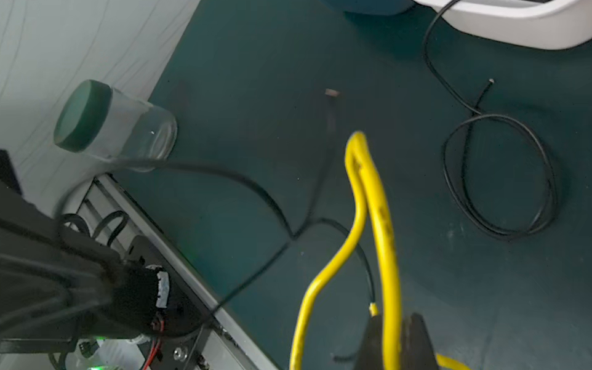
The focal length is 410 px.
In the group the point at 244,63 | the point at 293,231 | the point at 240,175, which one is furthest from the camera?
the point at 244,63

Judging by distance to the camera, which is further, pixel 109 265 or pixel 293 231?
pixel 293 231

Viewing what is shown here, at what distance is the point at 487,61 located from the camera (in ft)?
0.934

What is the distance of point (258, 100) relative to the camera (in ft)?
1.637

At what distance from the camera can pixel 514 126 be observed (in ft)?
0.842

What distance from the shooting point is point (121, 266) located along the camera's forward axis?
0.190 meters

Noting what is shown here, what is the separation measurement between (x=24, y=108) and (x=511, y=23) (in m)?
0.678

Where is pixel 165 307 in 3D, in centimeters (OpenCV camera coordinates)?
(-12.0, 10.8, 48.5)

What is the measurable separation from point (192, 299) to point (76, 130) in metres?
0.234

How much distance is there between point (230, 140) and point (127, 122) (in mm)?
141

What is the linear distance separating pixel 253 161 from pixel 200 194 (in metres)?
0.089

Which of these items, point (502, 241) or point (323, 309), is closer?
point (502, 241)

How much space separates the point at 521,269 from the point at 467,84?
13.2 cm

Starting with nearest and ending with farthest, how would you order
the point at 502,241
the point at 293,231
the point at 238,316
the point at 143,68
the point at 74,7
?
the point at 502,241 < the point at 293,231 < the point at 238,316 < the point at 74,7 < the point at 143,68

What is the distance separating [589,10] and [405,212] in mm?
179

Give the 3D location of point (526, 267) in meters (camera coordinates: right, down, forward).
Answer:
(0.138, 0.047, 0.236)

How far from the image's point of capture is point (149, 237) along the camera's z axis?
1.888 feet

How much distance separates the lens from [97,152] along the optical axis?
56.8 cm

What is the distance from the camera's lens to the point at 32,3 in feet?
2.096

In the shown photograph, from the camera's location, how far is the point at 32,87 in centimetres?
67.5

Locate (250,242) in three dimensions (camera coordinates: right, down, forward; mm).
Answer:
(-38, 48, 437)

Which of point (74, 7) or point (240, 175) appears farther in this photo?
point (74, 7)

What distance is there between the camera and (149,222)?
0.597m
